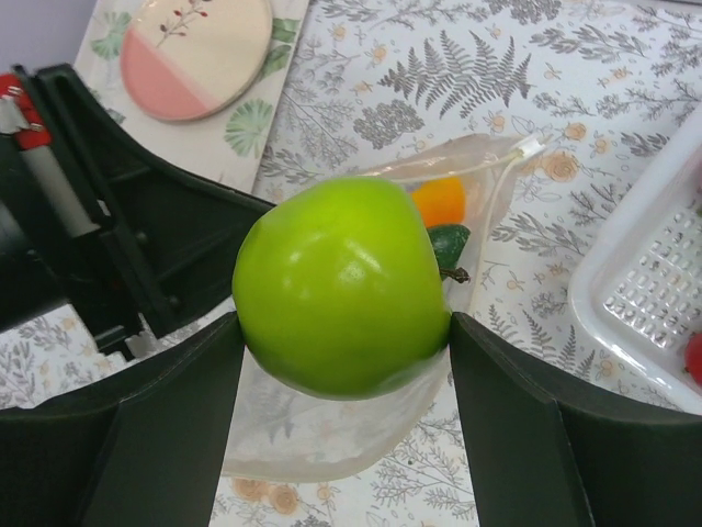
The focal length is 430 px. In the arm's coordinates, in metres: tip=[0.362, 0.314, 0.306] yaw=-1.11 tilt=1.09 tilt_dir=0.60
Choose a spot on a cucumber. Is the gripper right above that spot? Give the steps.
Cucumber: pixel (450, 238)
Going straight down, the gripper lands at: (347, 323)
Offset right in the image ~ 0.031 m
Offset up in the image ~ 0.067 m
Image right, in the arm's axes = (cos(yaw), sin(yaw)) = (cos(-1.11), sin(-1.11)) = (0.445, -0.896)
Image up, in the arm's axes = (-sin(yaw), cos(yaw)) = (0.896, 0.445)
Move = offset right * image right + offset up * image up = 0.031 * (0.445, -0.896) + 0.067 * (0.896, 0.445) = (0.074, 0.002) m
Goal = tip + move = (0.362, 0.314) + (0.074, 0.002) = (0.436, 0.316) m
Distance to move = sqrt(0.074**2 + 0.002**2) = 0.074 m
Lined up (within 0.02 m)? 0.074 >= 0.02, so no
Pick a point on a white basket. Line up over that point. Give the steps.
White basket: pixel (634, 291)
Going straight down, the gripper lands at: (347, 323)
Offset right in the image ~ 0.186 m
Offset up in the image ~ 0.044 m
Image right, in the arm's axes = (cos(yaw), sin(yaw)) = (cos(-1.11), sin(-1.11)) = (0.445, -0.896)
Image up, in the arm's axes = (-sin(yaw), cos(yaw)) = (0.896, 0.445)
Move = offset right * image right + offset up * image up = 0.186 * (0.445, -0.896) + 0.044 * (0.896, 0.445) = (0.122, -0.147) m
Goal = tip + move = (0.362, 0.314) + (0.122, -0.147) = (0.484, 0.167) m
Distance to move = sqrt(0.122**2 + (-0.147)**2) = 0.191 m
Lined up already (within 0.02 m)? 0.191 >= 0.02, so no
